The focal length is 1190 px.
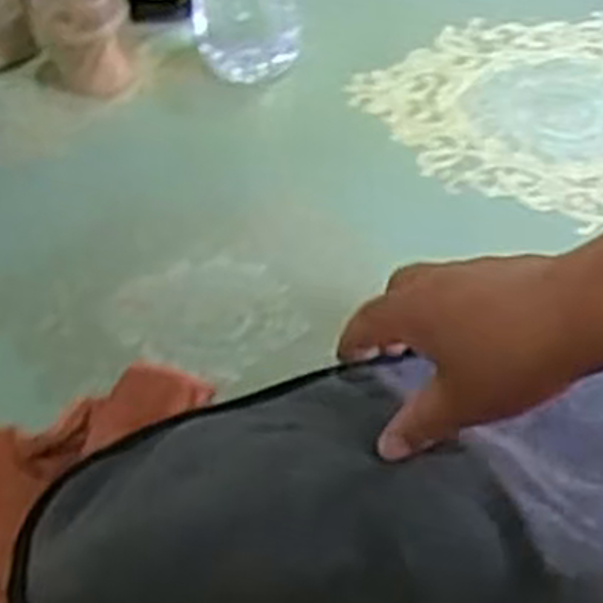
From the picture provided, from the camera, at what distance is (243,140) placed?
74.9cm

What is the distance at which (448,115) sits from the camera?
2.447ft

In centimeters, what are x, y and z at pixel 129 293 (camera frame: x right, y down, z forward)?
(-9.5, -0.4, 68.6)

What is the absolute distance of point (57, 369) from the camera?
2.206 ft

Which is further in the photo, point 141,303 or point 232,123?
point 232,123

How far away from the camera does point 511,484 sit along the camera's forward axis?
21.58 inches

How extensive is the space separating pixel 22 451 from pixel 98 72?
0.870 ft

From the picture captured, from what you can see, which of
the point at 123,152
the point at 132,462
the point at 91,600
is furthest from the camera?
the point at 123,152

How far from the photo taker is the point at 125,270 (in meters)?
0.700

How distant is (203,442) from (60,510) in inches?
2.88

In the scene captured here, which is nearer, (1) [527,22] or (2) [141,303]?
(2) [141,303]

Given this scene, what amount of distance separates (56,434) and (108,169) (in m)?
0.187

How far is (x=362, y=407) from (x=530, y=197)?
18.9 cm

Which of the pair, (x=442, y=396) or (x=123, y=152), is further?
(x=123, y=152)

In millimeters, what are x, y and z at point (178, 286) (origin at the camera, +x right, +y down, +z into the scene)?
(-68, -8, 686)

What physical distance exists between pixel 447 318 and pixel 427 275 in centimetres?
4.0

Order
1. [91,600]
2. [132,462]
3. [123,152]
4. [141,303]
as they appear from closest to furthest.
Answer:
[91,600]
[132,462]
[141,303]
[123,152]

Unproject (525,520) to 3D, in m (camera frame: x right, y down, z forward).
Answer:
(0.102, 0.100, 0.532)

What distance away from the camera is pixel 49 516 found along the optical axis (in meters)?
0.566

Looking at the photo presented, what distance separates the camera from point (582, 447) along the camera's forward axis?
60.4 cm

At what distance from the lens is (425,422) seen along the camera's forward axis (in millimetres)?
559

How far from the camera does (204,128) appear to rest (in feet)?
2.500

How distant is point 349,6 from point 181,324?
27.4 centimetres
